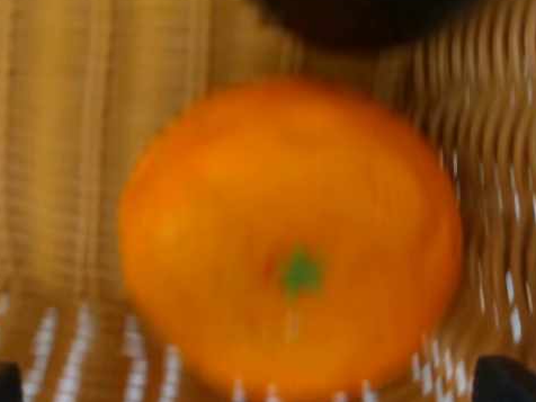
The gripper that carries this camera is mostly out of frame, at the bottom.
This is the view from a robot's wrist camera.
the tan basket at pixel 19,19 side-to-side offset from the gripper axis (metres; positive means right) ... -0.06
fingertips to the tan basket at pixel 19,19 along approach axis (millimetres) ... 100
